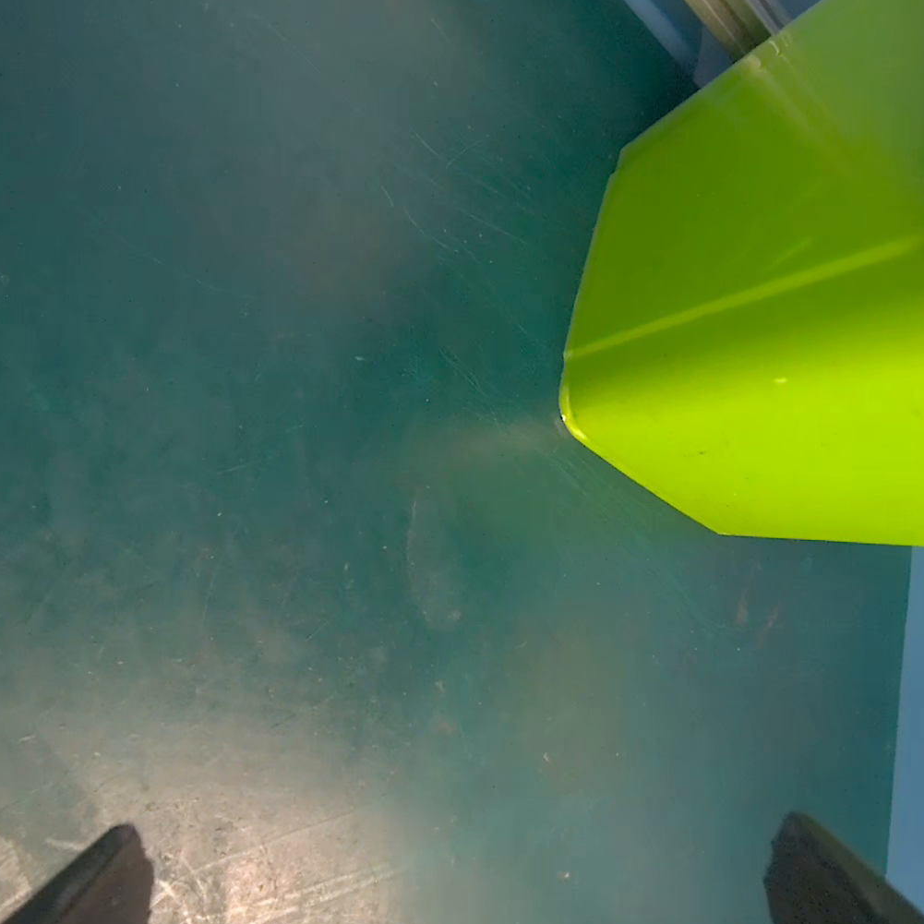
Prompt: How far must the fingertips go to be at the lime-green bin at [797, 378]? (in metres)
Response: 0.263m away.

